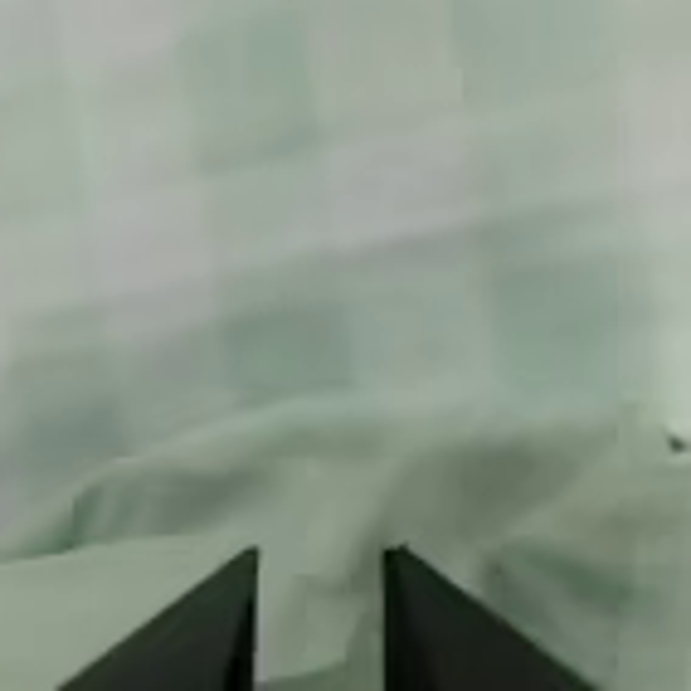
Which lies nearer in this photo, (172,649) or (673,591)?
(172,649)

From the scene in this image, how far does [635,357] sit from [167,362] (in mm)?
133

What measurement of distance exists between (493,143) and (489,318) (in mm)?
44

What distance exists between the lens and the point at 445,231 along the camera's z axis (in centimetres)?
28.6

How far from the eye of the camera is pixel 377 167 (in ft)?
0.96

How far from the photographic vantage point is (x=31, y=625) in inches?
13.87

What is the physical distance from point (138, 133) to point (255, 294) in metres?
0.06

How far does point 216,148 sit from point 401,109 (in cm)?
5.6

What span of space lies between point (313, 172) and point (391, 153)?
23 millimetres

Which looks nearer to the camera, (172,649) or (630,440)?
(172,649)

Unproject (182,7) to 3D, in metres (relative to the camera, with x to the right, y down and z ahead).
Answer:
(-0.045, -0.094, 0.309)

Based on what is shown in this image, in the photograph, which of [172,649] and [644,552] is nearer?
[172,649]

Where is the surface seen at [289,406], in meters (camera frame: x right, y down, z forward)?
(-0.016, 0.017, 0.312)

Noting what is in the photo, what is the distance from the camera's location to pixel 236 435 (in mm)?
320

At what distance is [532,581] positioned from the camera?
0.950ft

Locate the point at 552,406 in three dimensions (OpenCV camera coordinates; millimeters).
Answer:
(52, 15, 284)

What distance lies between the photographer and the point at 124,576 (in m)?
0.34

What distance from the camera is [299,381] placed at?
309 mm

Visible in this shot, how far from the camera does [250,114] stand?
305 millimetres

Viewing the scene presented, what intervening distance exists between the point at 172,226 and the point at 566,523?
5.39 inches

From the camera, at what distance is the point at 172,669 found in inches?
5.55
